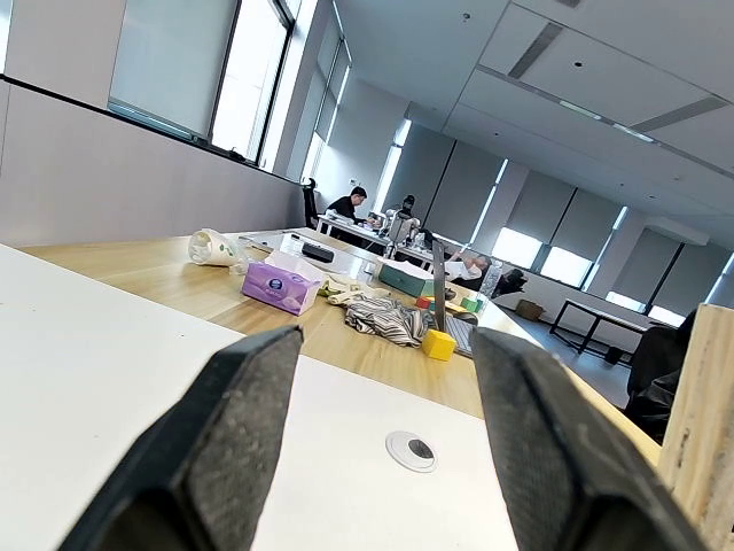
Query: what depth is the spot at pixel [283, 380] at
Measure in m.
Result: Estimated at 0.087 m.
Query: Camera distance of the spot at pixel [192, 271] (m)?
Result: It's 0.657 m away.
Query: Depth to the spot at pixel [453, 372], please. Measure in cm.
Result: The spot at pixel [453, 372] sits about 66.0 cm away.
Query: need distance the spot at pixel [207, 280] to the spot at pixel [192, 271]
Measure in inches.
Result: Looks like 1.7 in.
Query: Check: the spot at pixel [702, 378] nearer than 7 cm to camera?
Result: No
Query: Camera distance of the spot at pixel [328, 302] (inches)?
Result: Around 30.9 in.
